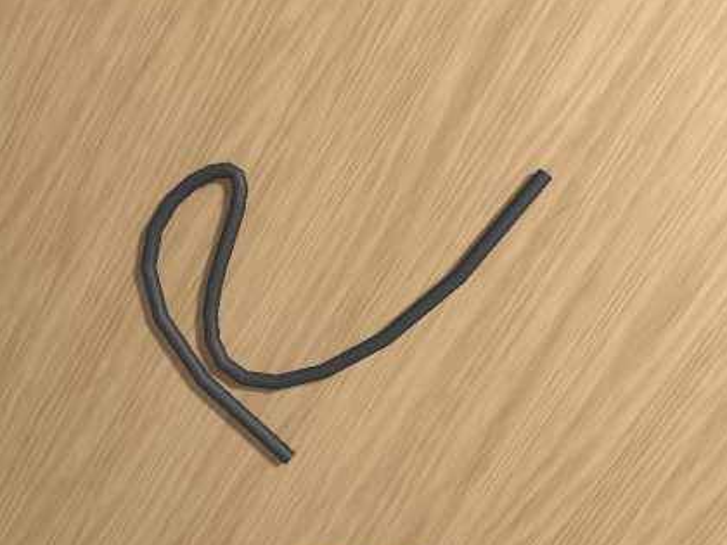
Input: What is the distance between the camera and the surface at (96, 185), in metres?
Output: 0.232
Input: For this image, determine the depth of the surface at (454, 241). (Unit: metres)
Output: 0.220
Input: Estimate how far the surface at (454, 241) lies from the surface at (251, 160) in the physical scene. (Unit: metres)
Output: 0.081
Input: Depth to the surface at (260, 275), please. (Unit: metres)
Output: 0.228
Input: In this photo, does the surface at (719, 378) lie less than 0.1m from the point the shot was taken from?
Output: no
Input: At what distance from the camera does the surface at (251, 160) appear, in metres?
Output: 0.225
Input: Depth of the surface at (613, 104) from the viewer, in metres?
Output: 0.212
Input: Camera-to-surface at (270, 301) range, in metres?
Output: 0.228
